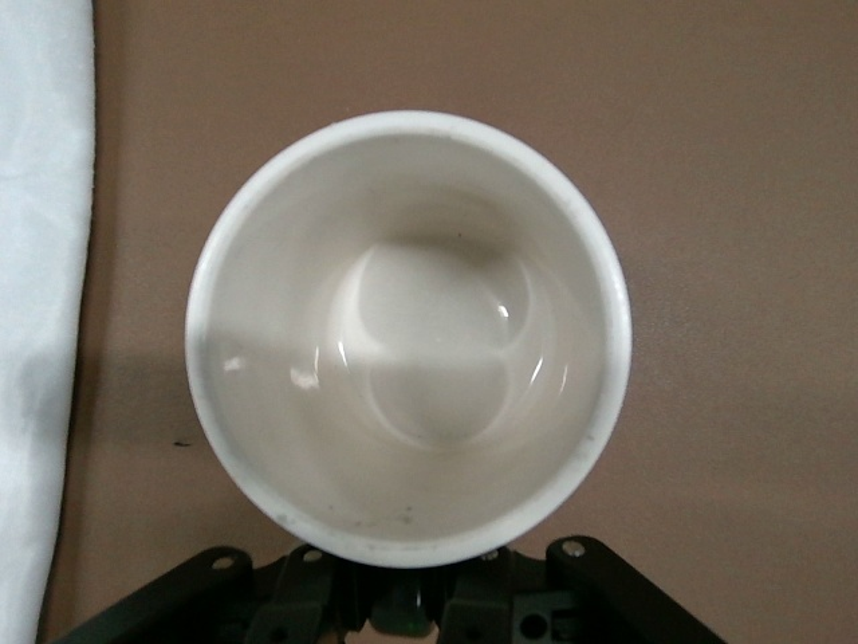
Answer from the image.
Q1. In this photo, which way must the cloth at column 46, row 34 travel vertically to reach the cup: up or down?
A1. down

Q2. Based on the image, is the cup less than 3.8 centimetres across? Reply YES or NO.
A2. NO

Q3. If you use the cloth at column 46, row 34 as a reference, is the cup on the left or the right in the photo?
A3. right

